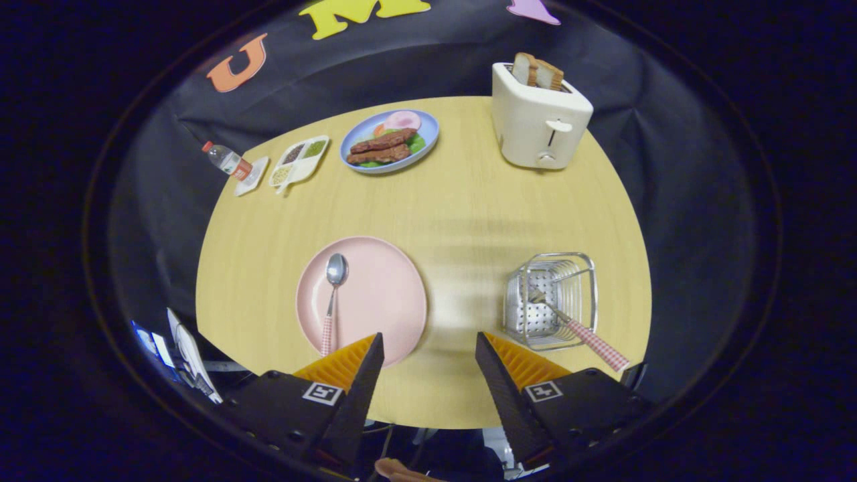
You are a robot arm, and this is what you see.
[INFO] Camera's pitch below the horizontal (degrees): 69
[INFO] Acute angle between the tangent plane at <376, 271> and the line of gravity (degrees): 86
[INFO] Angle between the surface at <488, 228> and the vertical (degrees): 90
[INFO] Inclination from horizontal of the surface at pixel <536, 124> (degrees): 89
